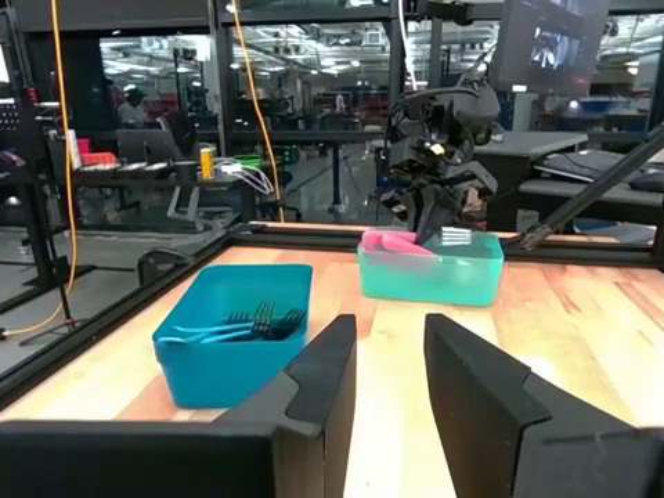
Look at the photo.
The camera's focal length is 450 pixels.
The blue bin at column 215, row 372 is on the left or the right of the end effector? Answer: left
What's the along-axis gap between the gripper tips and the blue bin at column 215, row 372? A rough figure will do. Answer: 8 inches
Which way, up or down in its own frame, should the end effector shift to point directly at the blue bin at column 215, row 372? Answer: down
